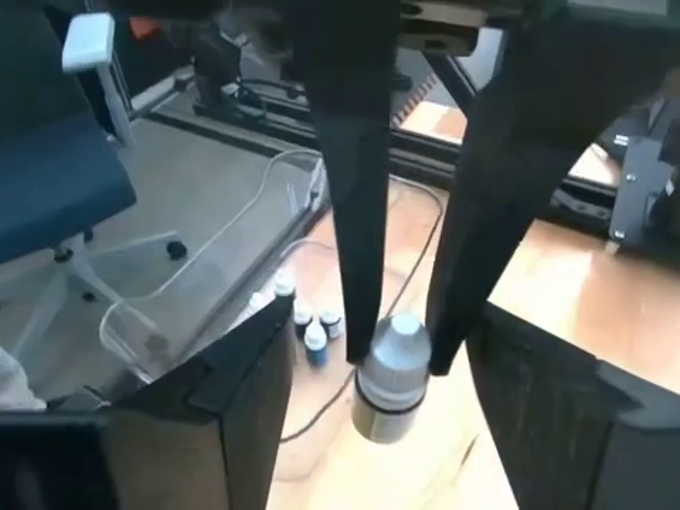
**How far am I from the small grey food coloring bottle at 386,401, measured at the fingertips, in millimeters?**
16

